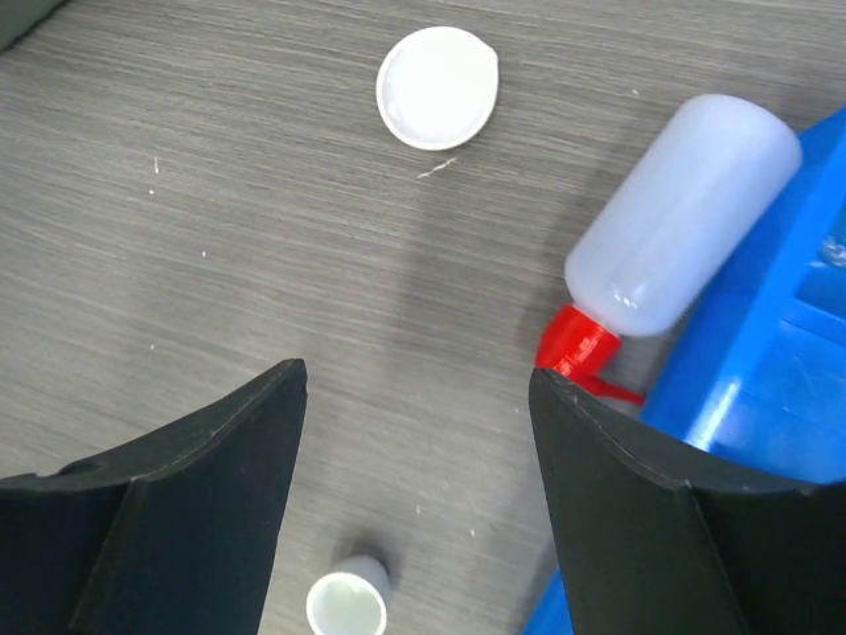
If someone named the wrong side of the red cap at pixel (576,347) for the translucent bottle at pixel (723,158) from the camera's view, which side would the error say: left or right?
[A] left [B] right
-> A
If the translucent bottle at pixel (723,158) is handed over to where the red cap at pixel (576,347) sits, which way does it travel in the image, right or left?
[A] left [B] right
-> A
